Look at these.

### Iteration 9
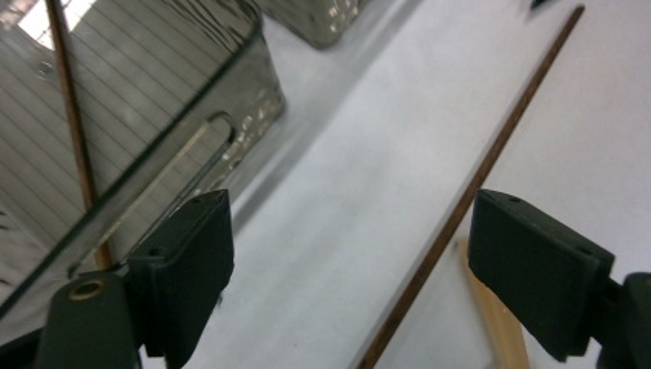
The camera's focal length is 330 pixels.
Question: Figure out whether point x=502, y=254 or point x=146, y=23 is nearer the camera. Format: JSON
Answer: {"estimate": "point x=502, y=254"}

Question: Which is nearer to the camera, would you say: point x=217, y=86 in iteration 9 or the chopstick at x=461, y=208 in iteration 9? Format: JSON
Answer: {"estimate": "point x=217, y=86 in iteration 9"}

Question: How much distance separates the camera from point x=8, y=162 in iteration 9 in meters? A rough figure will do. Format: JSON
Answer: {"estimate_m": 0.19}


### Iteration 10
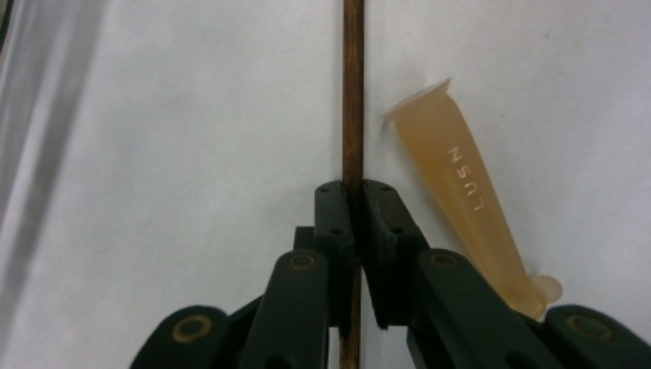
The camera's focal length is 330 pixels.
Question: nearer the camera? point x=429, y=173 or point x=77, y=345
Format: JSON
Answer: {"estimate": "point x=429, y=173"}


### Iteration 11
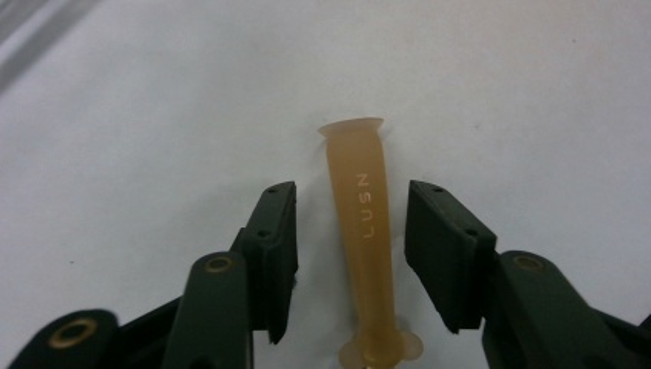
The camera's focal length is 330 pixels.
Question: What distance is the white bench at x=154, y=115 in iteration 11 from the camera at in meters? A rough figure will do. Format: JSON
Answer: {"estimate_m": 0.12}

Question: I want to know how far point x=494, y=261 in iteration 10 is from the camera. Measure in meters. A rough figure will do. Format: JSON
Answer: {"estimate_m": 0.10}

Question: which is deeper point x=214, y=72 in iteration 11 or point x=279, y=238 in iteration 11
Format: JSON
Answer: {"estimate": "point x=214, y=72 in iteration 11"}

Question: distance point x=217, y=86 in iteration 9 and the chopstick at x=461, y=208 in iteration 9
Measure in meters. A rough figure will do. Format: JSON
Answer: {"estimate_m": 0.13}

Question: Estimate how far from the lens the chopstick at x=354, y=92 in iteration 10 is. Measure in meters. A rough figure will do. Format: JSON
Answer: {"estimate_m": 0.10}

